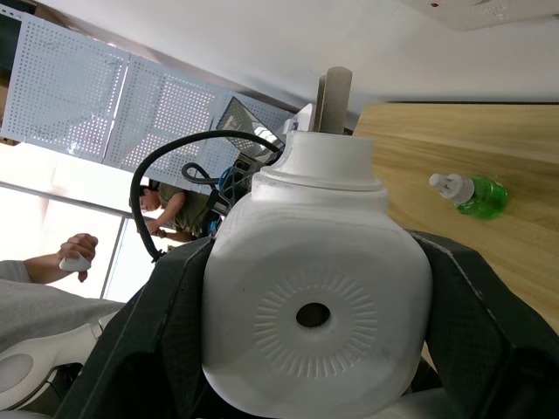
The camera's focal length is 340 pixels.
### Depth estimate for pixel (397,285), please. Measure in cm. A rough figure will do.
That's 8 centimetres.

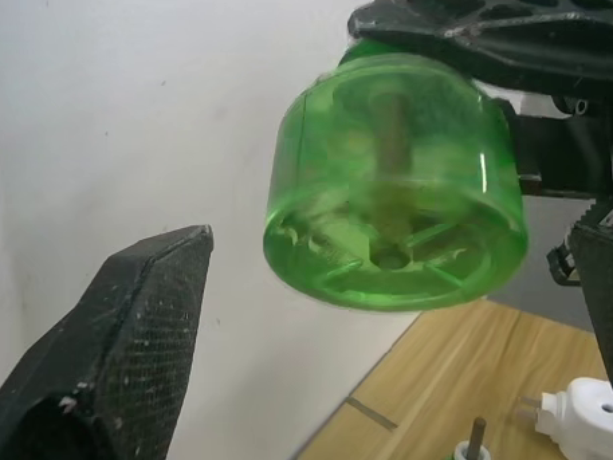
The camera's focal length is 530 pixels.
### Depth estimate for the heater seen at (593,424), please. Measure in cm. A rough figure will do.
That's 36 centimetres.

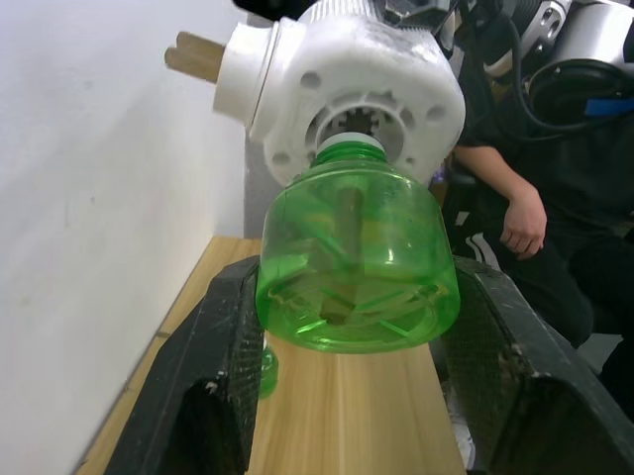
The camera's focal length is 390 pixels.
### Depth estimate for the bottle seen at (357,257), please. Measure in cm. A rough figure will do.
That's 7 centimetres.

